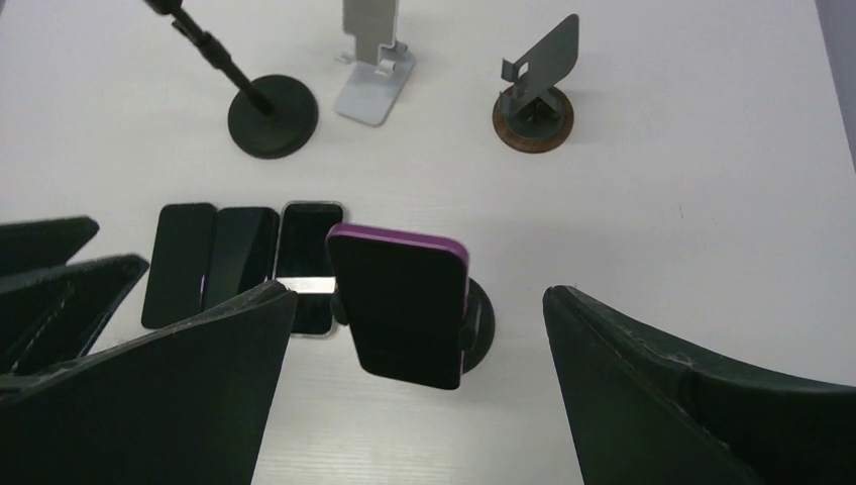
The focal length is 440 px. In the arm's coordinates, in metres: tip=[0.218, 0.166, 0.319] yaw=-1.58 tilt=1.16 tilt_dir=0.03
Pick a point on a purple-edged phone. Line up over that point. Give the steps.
Purple-edged phone: at (400, 270)
Going straight down, the gripper lands at: (435, 321)
Error right in the picture: about -0.015 m
Error up in the picture: about 0.022 m
Picture right, in the arm's axes = (cos(yaw), sin(yaw)) = (cos(-1.58), sin(-1.58)) = (-0.009, -1.000)
Picture up, in the arm's axes = (-sin(yaw), cos(yaw)) = (1.000, -0.009)
Move = error right * picture right + error up * picture up = -0.015 * (-0.009, -1.000) + 0.022 * (1.000, -0.009) = (0.022, 0.015) m
Target = tip + move = (0.218, 0.166) + (0.022, 0.015) = (0.240, 0.181) m
Distance to move = sqrt(0.022^2 + 0.015^2) = 0.027 m
Lined up to begin with (within 0.02 m)? 0.027 >= 0.02, so no
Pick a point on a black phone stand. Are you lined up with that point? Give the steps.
Black phone stand: at (470, 328)
Going straight down, the gripper lands at: (435, 321)
Error right in the picture: about 0.019 m
Error up in the picture: about -0.003 m
Picture right, in the arm's axes = (cos(yaw), sin(yaw)) = (cos(-1.58), sin(-1.58)) = (-0.009, -1.000)
Picture up, in the arm's axes = (-sin(yaw), cos(yaw)) = (1.000, -0.009)
Move = error right * picture right + error up * picture up = 0.019 * (-0.009, -1.000) + (-0.003) * (1.000, -0.009) = (-0.003, -0.019) m
Target = tip + move = (0.218, 0.166) + (-0.003, -0.019) = (0.215, 0.147) m
Distance to move = sqrt((-0.003)^2 + (-0.019)^2) = 0.019 m
Lined up (within 0.02 m)? 0.019 < 0.02, so yes
